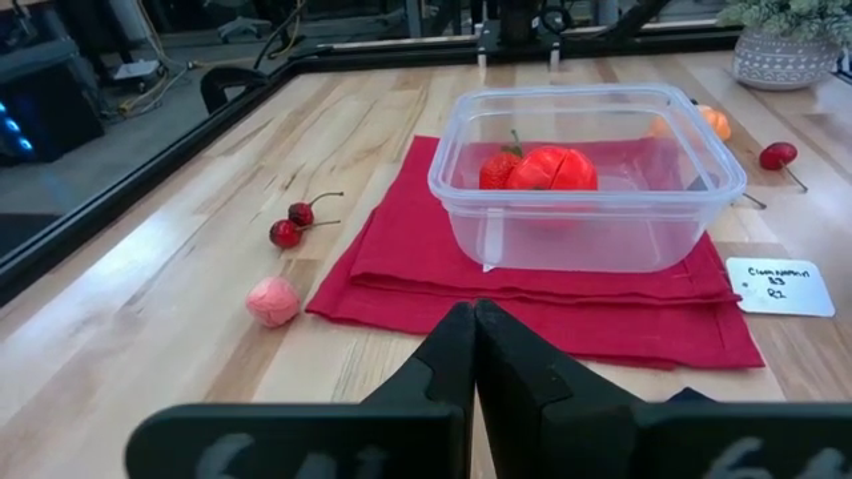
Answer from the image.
Left or right: which way does the white label card at pixel (779, 285) travel to reach the tupperware at pixel (626, 228) in this shot?
Left.
gripper goes 30 cm forward, fingertips past the white label card at pixel (779, 285)? Reply YES or NO.
YES.
